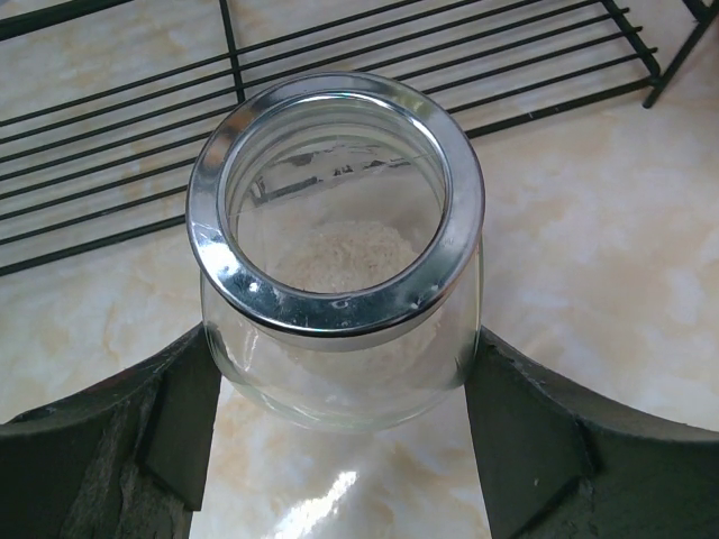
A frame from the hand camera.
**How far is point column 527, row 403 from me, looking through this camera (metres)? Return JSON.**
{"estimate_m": 0.098}

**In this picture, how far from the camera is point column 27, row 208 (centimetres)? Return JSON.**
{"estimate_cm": 25.6}

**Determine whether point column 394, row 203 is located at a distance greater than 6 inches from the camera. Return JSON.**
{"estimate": false}

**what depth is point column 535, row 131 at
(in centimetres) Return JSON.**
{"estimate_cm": 23.4}

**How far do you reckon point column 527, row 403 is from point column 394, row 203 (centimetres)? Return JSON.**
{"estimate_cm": 6.0}

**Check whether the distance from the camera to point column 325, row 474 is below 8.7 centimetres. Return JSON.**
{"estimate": false}

